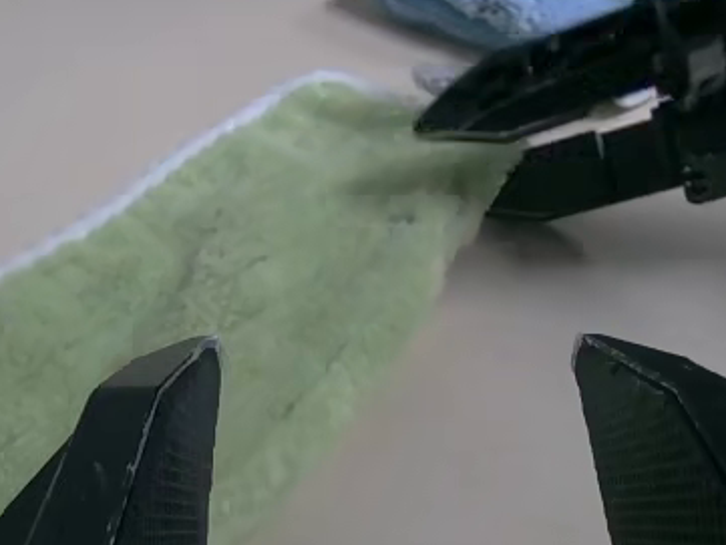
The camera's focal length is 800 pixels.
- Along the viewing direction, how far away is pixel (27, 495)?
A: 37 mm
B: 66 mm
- B
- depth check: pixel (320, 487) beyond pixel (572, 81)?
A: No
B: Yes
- A
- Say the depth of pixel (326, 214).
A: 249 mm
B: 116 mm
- A
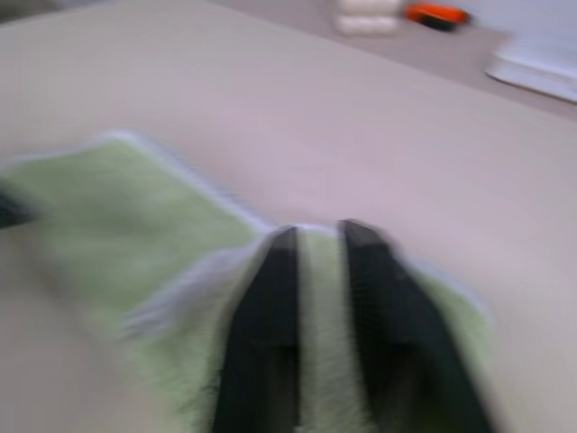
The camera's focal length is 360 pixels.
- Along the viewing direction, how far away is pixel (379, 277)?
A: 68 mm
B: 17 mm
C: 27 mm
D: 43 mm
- A
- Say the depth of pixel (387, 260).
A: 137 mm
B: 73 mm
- B
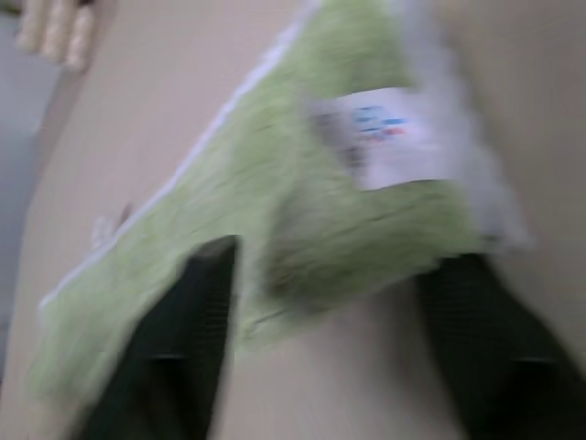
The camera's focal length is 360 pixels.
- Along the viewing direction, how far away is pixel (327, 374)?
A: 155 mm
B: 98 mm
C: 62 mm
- B
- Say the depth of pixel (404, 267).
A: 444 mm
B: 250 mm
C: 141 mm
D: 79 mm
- D
